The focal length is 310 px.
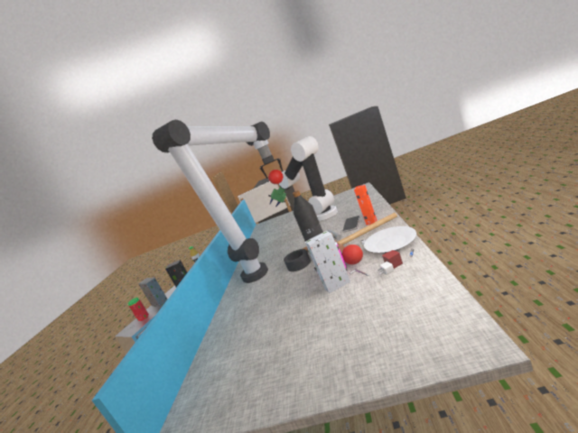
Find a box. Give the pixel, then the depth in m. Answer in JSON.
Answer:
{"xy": [328, 262], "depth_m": 1.047}

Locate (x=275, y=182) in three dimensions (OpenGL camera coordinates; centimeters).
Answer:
(-7.6, 18.5, -170.0)

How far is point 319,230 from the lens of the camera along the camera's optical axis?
1.287 meters

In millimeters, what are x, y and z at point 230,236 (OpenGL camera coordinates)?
(-251, -88, -1343)

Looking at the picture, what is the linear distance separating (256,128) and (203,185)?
19.46 inches

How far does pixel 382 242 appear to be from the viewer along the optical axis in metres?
1.254

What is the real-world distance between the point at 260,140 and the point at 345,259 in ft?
2.620

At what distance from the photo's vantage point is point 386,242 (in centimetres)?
124.2

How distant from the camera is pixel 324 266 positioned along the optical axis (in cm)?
104.6

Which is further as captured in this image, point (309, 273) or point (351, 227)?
point (351, 227)

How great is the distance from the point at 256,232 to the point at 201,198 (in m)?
0.845

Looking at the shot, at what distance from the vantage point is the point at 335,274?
1.063m

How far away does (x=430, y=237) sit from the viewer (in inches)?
100.57

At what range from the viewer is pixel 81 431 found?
203.3 cm

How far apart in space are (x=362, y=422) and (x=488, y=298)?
97.1 centimetres

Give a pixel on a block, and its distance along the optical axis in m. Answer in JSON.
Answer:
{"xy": [393, 258], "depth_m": 1.046}

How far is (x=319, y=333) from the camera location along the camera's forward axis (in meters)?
0.902

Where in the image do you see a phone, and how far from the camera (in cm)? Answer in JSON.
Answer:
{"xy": [351, 224], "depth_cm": 154.5}

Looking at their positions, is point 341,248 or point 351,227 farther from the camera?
point 351,227

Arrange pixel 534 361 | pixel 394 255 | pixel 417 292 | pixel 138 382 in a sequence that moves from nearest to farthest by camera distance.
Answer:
pixel 138 382 → pixel 417 292 → pixel 394 255 → pixel 534 361
